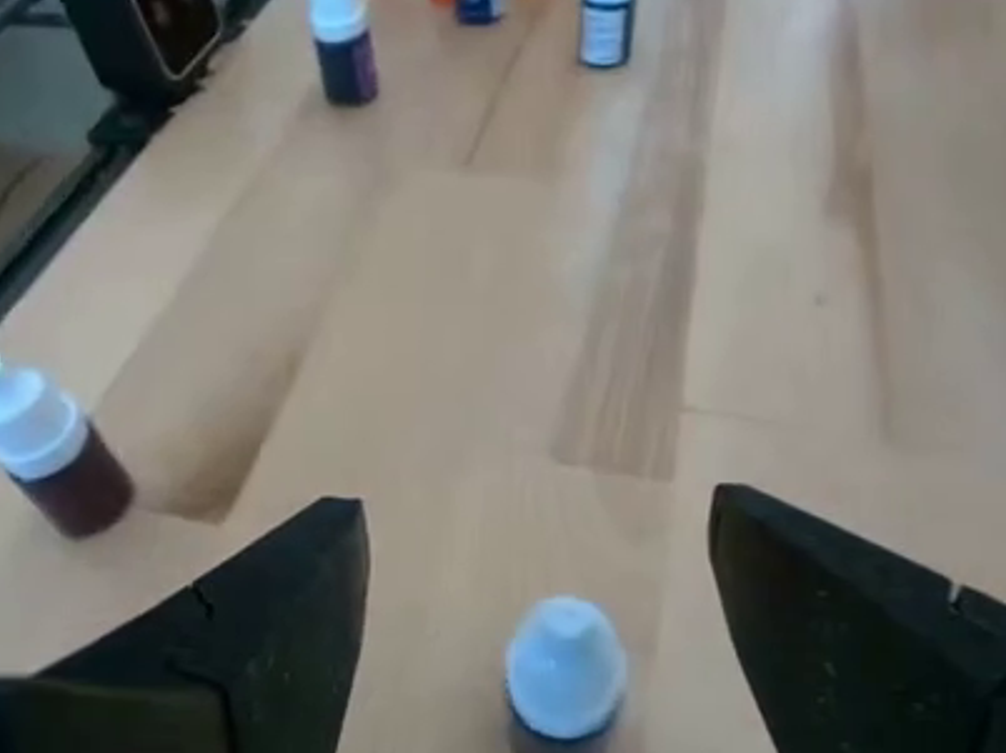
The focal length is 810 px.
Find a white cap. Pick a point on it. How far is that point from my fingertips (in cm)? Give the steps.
Where the fingertips would meet: pixel (542, 513), depth ≈ 10.9 cm
White cap: pixel (564, 656), depth ≈ 12.3 cm
Forward = object depth - fingertip depth = 12.3 - 10.9 = 1.4 cm
Right of the fingertips ≈ 0.5 cm
Down from the fingertips ≈ 2.4 cm
Straight-line distance = sqrt(forward^2 + right^2 + down^2) = sqrt(1.4^2 + 0.5^2 + 2.4^2) = 2.8 cm
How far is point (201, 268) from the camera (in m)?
0.234
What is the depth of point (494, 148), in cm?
26.2
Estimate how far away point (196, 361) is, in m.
0.211
